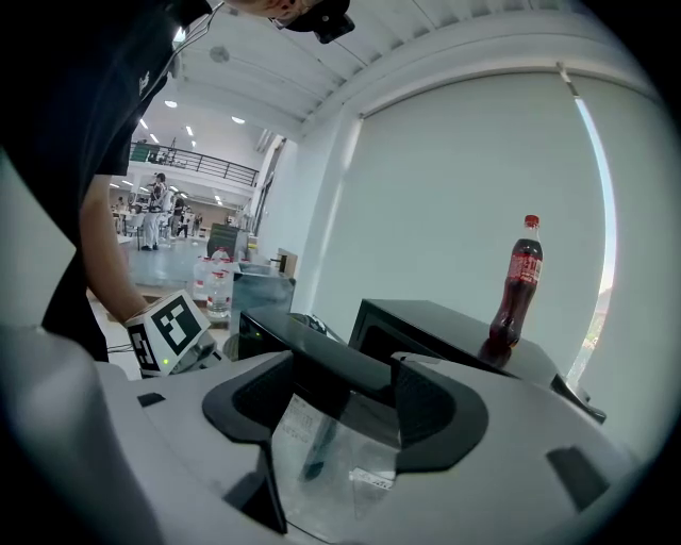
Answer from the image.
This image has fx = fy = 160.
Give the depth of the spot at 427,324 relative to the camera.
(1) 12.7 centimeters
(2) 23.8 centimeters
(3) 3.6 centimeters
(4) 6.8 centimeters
2

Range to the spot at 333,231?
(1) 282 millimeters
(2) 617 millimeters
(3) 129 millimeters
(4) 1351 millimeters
4

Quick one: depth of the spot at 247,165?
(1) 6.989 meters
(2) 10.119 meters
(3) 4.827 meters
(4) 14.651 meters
3

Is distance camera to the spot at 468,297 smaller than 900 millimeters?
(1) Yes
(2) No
1

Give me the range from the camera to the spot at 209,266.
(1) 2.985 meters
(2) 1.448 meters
2

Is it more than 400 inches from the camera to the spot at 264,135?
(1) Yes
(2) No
2

